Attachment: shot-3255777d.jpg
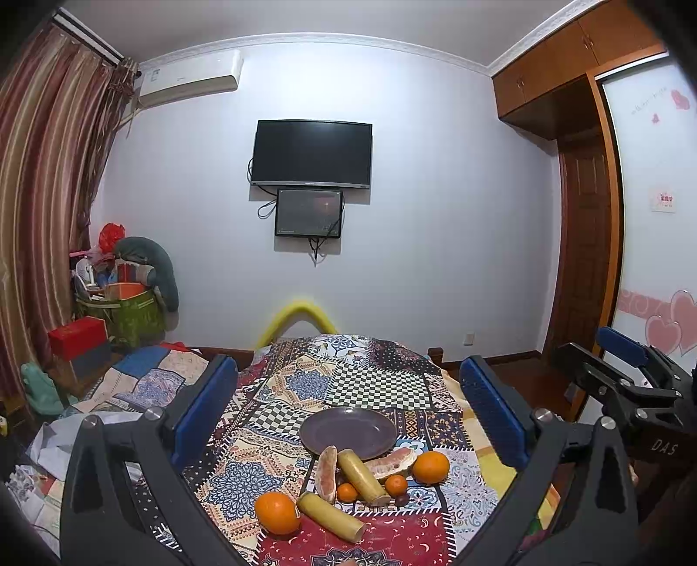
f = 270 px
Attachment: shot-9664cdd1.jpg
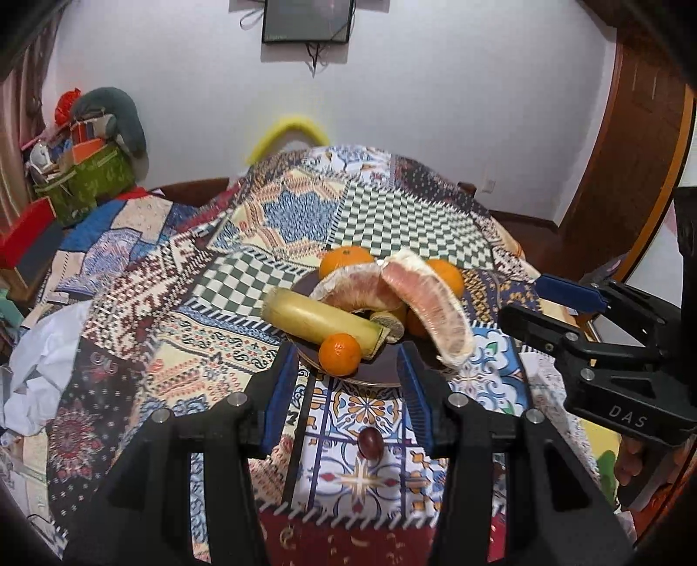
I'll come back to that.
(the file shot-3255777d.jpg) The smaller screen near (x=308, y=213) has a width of 0.40m.
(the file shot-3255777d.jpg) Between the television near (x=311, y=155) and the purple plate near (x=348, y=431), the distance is 1.47m.
